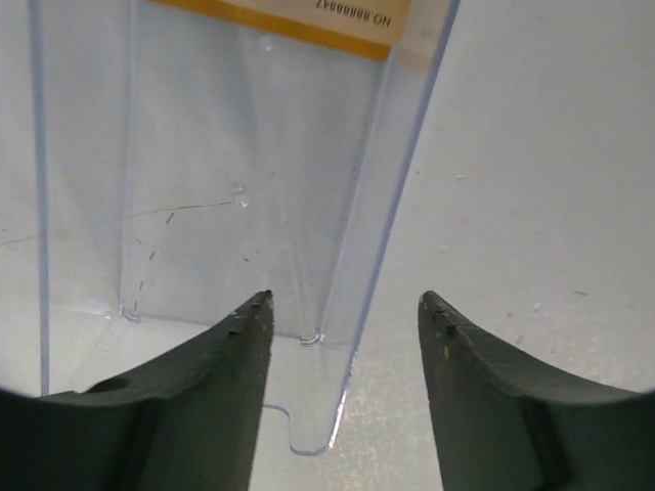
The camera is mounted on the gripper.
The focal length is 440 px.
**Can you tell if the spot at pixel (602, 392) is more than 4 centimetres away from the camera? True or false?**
true

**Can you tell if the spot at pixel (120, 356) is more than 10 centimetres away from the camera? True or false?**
true

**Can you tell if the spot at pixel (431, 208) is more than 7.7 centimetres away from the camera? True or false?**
true

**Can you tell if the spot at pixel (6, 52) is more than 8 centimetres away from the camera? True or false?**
true

